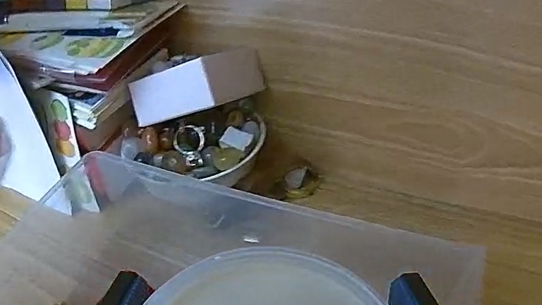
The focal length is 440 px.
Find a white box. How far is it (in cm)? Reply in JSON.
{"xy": [204, 83], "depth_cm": 27.3}
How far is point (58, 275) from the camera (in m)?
0.294
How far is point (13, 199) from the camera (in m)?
0.360
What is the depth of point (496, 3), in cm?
23.0
